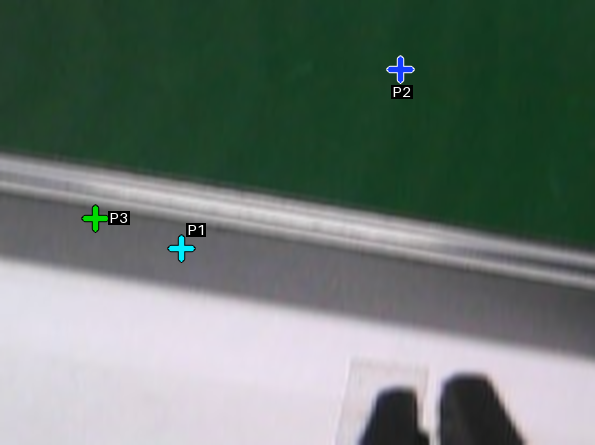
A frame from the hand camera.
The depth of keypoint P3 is 456 mm.
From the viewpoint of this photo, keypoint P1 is 444 mm away.
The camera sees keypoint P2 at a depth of 399 mm.
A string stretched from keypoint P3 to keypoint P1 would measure 40 mm.
